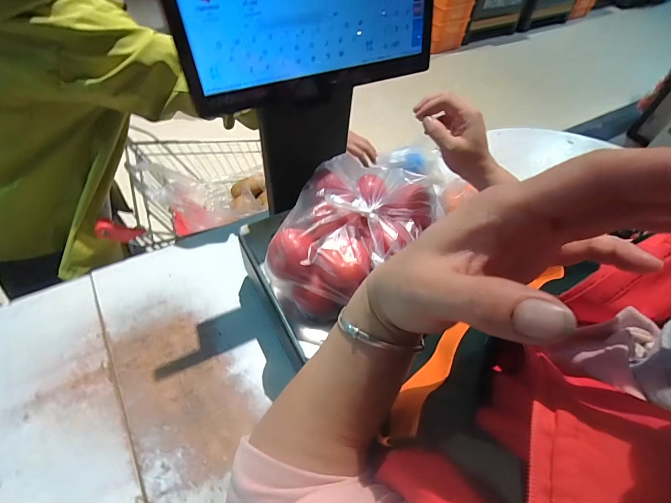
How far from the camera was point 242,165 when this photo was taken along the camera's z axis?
1188 millimetres

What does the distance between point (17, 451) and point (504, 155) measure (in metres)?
1.323

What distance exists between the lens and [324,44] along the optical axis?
482 mm

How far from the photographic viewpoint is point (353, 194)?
0.522 m

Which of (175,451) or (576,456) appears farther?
(175,451)

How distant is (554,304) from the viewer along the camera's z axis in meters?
0.110

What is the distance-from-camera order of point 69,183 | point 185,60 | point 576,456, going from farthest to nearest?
point 69,183 > point 185,60 > point 576,456

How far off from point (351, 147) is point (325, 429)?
651mm

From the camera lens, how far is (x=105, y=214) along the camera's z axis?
2.473 feet

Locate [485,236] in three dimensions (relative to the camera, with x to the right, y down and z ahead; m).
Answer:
(0.065, -0.006, 0.150)

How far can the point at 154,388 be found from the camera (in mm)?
609

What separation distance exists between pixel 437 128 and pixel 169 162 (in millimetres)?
932

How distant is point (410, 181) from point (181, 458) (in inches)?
22.72

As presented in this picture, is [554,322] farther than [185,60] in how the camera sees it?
No

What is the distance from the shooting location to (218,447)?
1.840ft

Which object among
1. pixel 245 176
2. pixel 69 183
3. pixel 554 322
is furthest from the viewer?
pixel 245 176

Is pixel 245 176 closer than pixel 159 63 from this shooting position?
No

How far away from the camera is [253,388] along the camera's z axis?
62.2 centimetres

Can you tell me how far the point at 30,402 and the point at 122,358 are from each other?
145 millimetres

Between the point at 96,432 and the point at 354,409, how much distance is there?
1.852 feet

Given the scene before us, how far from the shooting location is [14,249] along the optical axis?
75.5 cm

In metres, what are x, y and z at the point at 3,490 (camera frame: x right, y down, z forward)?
(-0.489, 0.352, 0.506)

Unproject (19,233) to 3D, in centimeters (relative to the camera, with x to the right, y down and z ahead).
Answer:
(-67.2, -3.8, 74.8)
